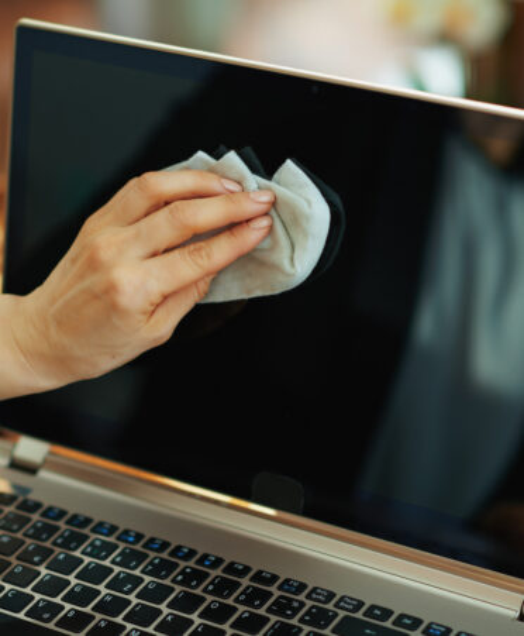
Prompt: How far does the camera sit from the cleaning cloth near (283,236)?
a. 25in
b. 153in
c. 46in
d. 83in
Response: a.

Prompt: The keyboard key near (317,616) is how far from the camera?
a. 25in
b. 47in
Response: a.

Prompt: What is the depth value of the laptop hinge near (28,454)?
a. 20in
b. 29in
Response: b.

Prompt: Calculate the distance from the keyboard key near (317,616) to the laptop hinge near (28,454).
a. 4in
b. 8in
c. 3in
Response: b.

